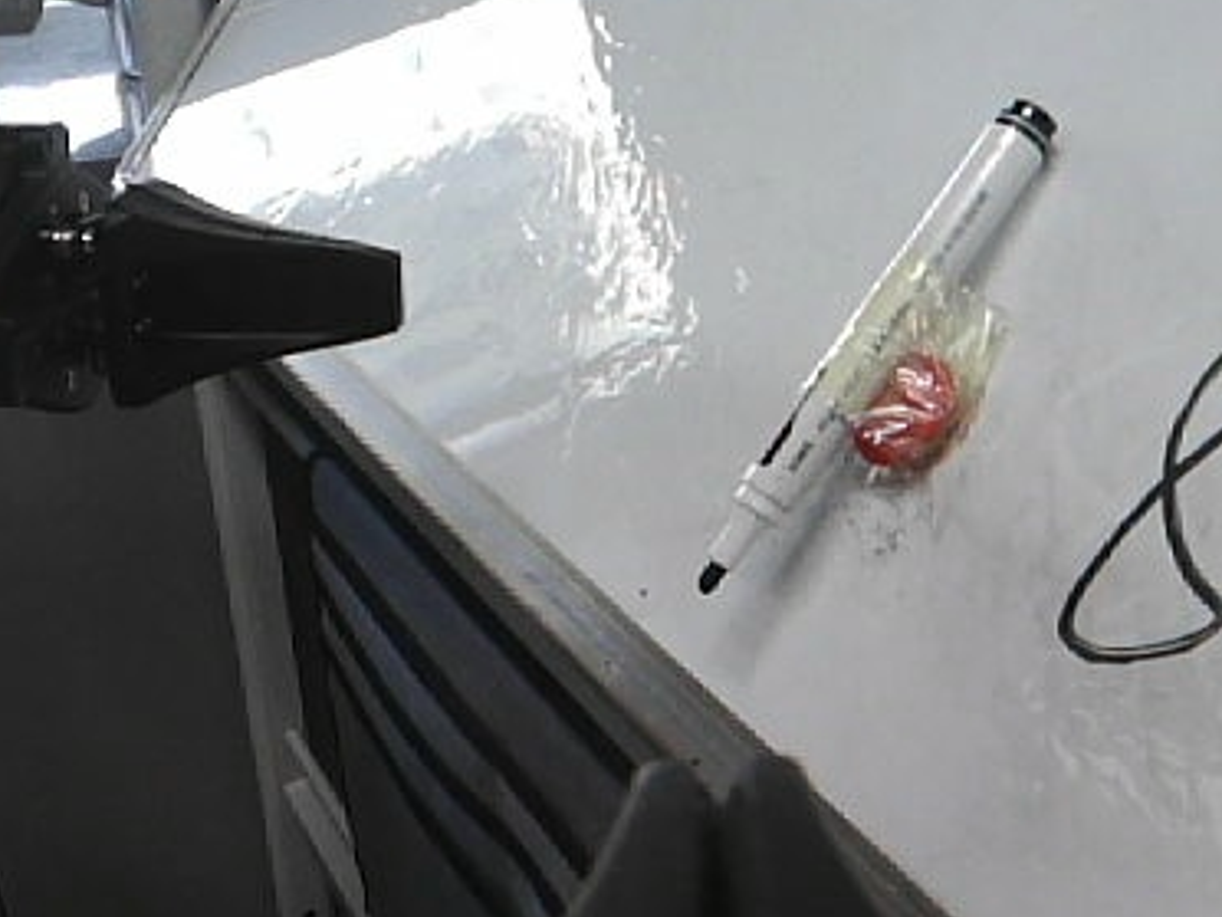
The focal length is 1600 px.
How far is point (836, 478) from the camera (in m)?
0.393
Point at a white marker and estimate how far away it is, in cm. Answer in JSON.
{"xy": [1006, 156], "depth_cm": 37.8}
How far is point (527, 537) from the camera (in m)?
0.480
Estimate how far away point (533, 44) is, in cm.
59.9
